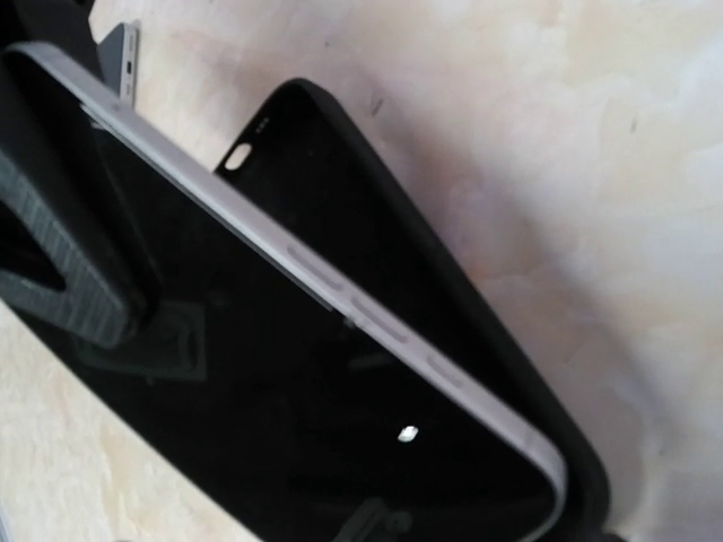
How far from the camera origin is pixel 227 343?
0.11 m

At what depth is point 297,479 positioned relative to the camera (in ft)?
0.37

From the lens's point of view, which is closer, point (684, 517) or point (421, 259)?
point (684, 517)

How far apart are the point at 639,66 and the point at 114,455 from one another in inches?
9.15

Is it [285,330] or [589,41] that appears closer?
[285,330]

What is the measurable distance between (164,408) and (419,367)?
0.205 ft

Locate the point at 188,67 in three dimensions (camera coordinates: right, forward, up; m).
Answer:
(-0.073, 0.238, 0.089)

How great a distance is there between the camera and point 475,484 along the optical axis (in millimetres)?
96

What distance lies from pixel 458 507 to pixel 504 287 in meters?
0.05

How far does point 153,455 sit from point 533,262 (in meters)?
0.16

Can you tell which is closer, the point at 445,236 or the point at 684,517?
the point at 684,517

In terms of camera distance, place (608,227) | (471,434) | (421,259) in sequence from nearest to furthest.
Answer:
(471,434) < (608,227) < (421,259)

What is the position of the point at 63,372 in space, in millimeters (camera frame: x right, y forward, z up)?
(-147, 269, -51)

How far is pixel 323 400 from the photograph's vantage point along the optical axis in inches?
4.04

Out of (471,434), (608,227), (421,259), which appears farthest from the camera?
(421,259)

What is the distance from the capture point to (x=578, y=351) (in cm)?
11.5

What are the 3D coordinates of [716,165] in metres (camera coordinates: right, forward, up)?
(0.072, 0.102, 0.021)

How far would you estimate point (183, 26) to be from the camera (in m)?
0.25

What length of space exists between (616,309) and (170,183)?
9.0 centimetres

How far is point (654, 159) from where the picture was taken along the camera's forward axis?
111mm

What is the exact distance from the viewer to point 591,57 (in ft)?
0.40

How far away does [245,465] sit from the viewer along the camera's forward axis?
118mm

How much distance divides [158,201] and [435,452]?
67 millimetres
